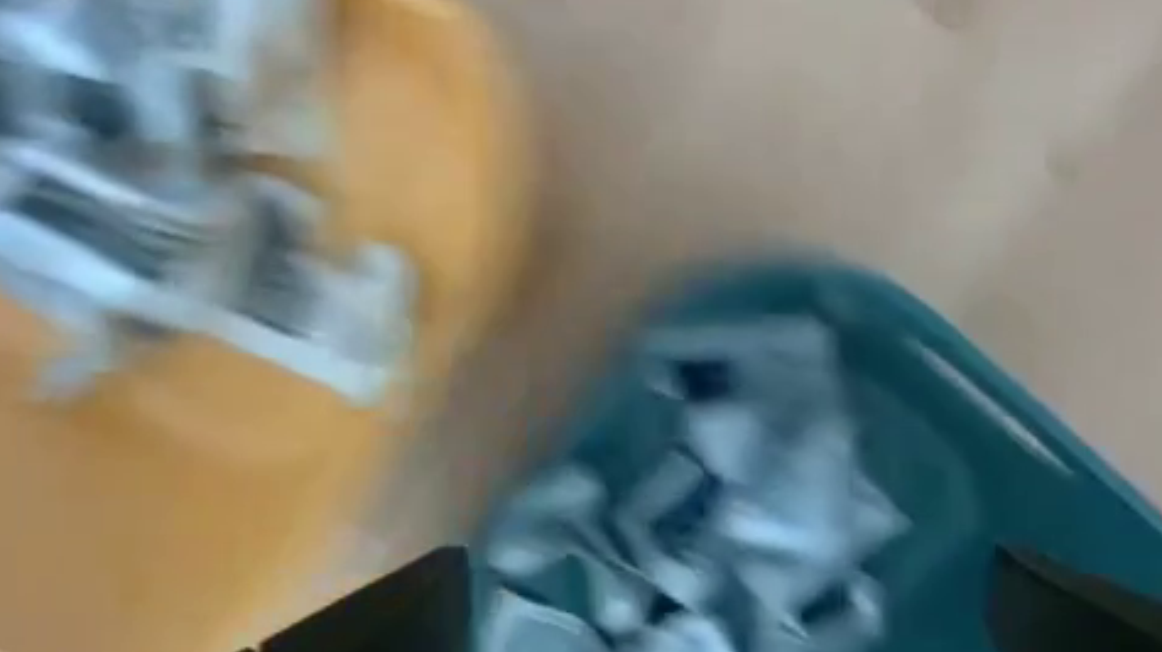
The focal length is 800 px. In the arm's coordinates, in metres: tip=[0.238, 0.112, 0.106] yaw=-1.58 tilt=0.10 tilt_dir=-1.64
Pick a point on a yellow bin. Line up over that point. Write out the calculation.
Yellow bin: at (82, 498)
Where the gripper would land: (652, 373)
Error right in the image ≈ -0.130 m
Error up in the image ≈ -0.018 m
Image right, in the arm's axes = (cos(yaw), sin(yaw)) = (cos(-1.58), sin(-1.58)) = (-0.009, -1.000)
Image up, in the arm's axes = (-sin(yaw), cos(yaw)) = (1.000, -0.009)
Move = error right × image right + error up × image up = -0.130 × (-0.009, -1.000) + (-0.018) × (1.000, -0.009) = (-0.017, 0.130) m
New position = tip + move = (0.238, 0.112) + (-0.017, 0.130) = (0.221, 0.242) m
Distance to move = √((-0.017)² + 0.130²) = 0.131 m
Lined up before moving (within 0.02 m)? 0.131 ≥ 0.02, so no
